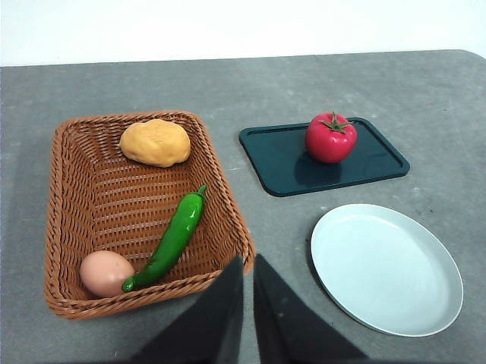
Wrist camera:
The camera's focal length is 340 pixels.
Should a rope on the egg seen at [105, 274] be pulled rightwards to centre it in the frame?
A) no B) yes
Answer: B
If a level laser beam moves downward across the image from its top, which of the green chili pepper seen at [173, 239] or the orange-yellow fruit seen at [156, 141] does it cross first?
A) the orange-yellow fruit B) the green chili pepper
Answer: A
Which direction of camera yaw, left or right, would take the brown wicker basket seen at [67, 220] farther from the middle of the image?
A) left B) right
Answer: B
